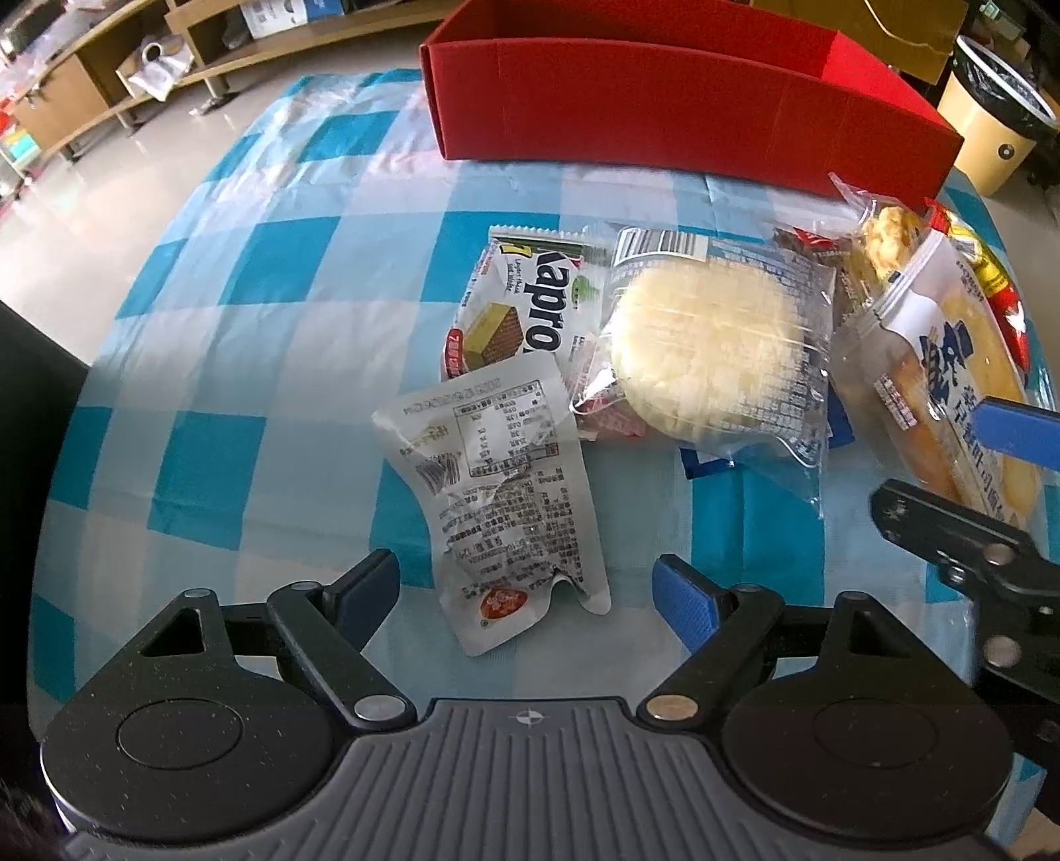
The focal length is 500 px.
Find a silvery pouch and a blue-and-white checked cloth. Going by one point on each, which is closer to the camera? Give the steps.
Silvery pouch: pixel (504, 491), depth: about 15.4 cm
Blue-and-white checked cloth: pixel (279, 318), depth: about 20.4 cm
Compare the depths: 15.4 < 20.4
Closer: silvery pouch
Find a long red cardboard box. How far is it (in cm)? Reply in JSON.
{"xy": [663, 113], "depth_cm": 19.2}
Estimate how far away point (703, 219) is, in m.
0.21
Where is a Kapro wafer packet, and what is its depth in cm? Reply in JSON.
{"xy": [524, 312], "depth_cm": 17.5}
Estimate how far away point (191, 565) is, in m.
0.17
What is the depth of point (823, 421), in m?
0.13
